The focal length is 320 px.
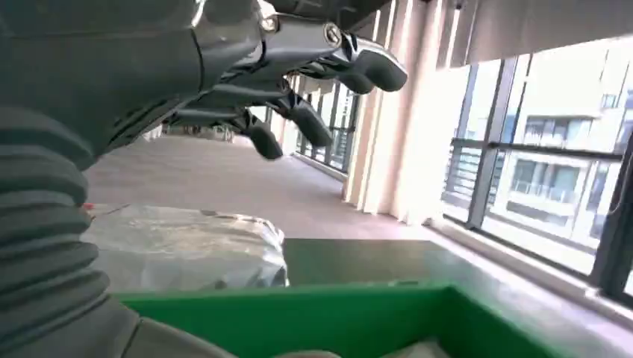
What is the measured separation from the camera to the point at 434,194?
2334mm

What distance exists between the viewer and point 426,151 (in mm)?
2299

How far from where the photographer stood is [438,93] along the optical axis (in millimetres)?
2275

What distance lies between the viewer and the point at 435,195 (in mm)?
2337

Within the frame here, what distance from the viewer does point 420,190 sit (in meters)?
2.303

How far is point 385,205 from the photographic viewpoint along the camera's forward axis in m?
2.538
